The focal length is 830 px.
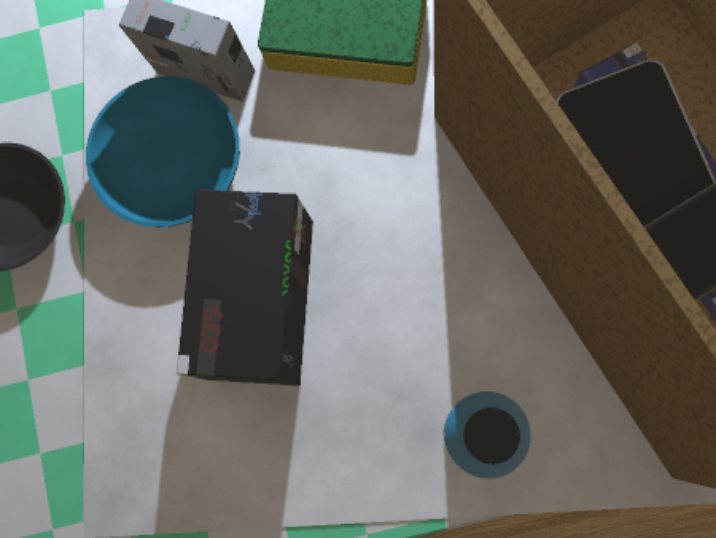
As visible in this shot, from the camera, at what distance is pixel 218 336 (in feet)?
1.687

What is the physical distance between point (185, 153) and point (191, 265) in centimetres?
12.5

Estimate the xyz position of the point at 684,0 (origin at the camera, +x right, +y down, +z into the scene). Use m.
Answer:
(0.234, -0.192, 0.587)

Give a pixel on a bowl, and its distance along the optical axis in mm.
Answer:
(0, 207), 623 mm

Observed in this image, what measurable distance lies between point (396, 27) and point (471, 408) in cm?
27.5

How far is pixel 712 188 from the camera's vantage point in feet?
1.576

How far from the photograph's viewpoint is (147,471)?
58.0 cm

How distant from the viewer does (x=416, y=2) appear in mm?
583

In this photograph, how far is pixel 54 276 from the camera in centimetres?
61.3

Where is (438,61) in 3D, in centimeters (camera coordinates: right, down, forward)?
(4.9, -12.6, 50.1)

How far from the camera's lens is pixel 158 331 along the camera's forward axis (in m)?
0.597

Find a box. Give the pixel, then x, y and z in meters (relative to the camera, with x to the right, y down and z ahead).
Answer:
[188,45], at (-0.111, -0.147, 0.547)

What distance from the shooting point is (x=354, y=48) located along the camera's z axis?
22.87 inches

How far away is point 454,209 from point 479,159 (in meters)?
0.056

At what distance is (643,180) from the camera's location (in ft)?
1.736

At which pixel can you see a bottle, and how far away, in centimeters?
[487, 435], 44.1 centimeters
